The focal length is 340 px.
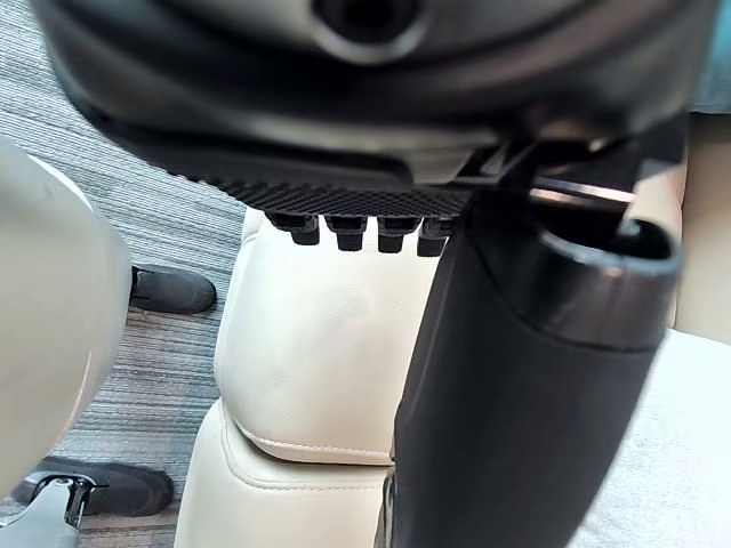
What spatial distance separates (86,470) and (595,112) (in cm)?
64.6

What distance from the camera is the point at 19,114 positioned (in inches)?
18.27

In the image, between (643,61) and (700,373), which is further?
(700,373)

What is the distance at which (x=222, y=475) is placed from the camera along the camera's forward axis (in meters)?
0.292

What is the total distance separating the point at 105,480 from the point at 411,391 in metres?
0.590

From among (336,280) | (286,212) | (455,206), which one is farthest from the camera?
(336,280)

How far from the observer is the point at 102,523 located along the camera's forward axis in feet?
1.564

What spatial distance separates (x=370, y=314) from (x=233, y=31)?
0.216m

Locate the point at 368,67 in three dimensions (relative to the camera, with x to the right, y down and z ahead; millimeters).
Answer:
(-1, -25, 38)

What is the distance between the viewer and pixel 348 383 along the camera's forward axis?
24.6 centimetres

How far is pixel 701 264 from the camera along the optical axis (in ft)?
1.577

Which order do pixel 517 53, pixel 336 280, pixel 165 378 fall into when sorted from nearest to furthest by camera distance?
pixel 517 53 < pixel 336 280 < pixel 165 378

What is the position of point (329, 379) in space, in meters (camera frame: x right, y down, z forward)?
(-0.036, 0.063, 0.243)

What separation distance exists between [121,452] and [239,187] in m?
0.611

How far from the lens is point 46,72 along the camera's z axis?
477 mm

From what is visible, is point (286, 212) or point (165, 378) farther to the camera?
point (165, 378)

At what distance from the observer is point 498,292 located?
0.049m

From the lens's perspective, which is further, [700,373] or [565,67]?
[700,373]

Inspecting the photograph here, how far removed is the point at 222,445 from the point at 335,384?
146 millimetres

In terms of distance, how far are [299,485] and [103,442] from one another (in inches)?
16.31

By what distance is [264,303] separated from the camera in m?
0.251

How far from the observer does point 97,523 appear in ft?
1.556

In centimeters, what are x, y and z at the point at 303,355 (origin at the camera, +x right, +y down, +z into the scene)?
(-5.4, 4.6, 24.2)
